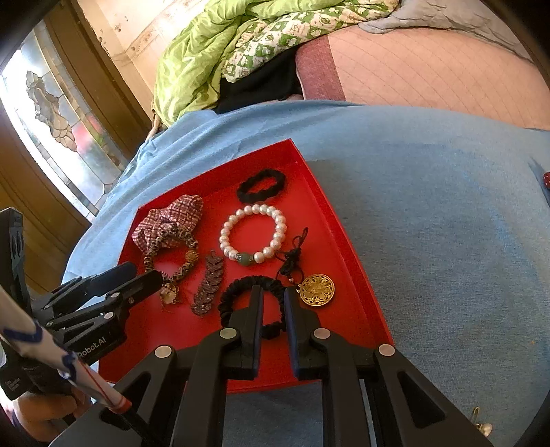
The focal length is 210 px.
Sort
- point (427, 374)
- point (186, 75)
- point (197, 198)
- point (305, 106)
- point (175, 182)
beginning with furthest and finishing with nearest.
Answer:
point (186, 75), point (305, 106), point (175, 182), point (197, 198), point (427, 374)

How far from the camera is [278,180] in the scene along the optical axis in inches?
9.14

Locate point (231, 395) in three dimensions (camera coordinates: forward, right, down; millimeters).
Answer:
(118, -29, 113)

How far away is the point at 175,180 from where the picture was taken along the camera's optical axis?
33.4 cm

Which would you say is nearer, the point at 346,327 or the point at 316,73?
the point at 346,327

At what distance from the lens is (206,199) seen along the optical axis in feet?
0.88

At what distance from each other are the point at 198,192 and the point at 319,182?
156 mm

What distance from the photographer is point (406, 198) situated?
16.7 cm

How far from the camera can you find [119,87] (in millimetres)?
647

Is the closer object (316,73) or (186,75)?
(316,73)

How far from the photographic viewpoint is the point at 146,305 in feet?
0.63

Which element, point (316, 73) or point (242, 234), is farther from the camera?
point (316, 73)

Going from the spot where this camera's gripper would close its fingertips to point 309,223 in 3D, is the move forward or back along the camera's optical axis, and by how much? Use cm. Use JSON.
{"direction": "forward", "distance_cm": 5.8}

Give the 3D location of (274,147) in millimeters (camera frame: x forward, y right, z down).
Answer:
(238, 3, -108)

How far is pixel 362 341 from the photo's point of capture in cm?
11.3

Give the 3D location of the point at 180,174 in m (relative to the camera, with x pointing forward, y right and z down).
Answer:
(0.338, -0.161, -0.110)

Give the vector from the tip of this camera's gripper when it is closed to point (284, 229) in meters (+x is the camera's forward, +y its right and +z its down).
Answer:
(0.056, 0.010, -0.043)

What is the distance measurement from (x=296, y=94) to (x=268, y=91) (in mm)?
74

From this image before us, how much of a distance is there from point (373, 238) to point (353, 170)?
0.311ft

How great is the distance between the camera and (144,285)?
14.3 cm

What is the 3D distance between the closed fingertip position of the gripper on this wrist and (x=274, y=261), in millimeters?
48

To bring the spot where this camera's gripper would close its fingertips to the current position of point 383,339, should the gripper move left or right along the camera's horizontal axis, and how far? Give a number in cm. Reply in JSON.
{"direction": "right", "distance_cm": 5.9}

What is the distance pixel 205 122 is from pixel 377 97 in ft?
1.38

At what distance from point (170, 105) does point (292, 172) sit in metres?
0.49

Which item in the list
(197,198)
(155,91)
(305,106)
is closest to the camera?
(197,198)

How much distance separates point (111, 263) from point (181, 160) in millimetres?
245

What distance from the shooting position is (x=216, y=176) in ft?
0.84
